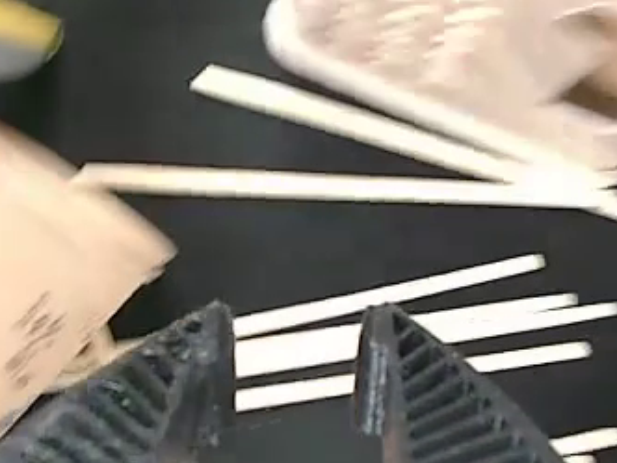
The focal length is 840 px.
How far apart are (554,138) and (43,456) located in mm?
237

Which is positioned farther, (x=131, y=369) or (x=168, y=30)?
(x=168, y=30)

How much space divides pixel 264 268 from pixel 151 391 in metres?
0.201

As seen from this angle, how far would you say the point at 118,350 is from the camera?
306 millimetres

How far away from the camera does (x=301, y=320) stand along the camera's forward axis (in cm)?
30.9

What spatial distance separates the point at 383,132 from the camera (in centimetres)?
31.3

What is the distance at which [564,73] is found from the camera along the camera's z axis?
233 mm

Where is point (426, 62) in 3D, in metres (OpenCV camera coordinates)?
(0.039, -0.055, 0.275)

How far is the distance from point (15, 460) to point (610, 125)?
214mm

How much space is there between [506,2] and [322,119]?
0.386 feet

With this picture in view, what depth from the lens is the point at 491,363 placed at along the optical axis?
310 millimetres

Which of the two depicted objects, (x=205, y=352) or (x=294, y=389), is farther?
(x=294, y=389)

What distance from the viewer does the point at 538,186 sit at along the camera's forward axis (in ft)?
1.027

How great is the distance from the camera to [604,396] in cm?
31.1

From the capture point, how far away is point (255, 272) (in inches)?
12.17

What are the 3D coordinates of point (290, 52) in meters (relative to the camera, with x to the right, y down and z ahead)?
(-0.007, -0.067, 0.312)

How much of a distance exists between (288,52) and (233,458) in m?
0.149

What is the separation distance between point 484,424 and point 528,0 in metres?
0.125

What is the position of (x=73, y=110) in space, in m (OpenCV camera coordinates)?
(-0.088, -0.045, 0.312)

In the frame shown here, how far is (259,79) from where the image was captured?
1.030ft

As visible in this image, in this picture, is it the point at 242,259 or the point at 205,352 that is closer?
the point at 205,352
